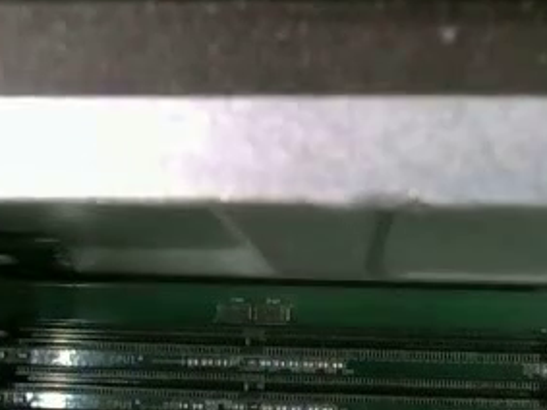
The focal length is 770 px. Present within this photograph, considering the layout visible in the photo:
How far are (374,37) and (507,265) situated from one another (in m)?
0.127

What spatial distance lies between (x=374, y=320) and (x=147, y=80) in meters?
0.149

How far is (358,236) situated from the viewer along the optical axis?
12.5 centimetres

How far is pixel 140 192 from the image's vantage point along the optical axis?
0.121 ft

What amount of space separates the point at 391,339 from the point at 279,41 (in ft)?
0.486

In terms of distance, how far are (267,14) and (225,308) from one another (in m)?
0.151

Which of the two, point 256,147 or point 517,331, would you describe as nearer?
point 256,147

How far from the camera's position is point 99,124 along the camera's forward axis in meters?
0.037

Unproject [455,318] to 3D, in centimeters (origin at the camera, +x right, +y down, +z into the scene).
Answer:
(4.2, 2.6, 17.7)

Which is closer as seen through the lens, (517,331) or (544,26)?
(544,26)

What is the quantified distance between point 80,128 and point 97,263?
153 mm

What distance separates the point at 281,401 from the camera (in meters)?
0.177

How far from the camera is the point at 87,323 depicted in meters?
0.186

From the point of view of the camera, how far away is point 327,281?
0.596 ft

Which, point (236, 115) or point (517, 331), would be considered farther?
point (517, 331)

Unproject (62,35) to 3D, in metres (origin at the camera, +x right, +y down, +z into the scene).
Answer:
(-0.010, -0.008, 0.038)

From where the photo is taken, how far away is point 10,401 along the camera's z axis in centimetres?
18.2

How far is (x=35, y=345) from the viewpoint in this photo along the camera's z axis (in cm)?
18.5

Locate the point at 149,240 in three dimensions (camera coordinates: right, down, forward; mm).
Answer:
(-26, 8, 167)

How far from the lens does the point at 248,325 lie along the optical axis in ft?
0.597

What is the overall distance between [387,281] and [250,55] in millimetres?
149
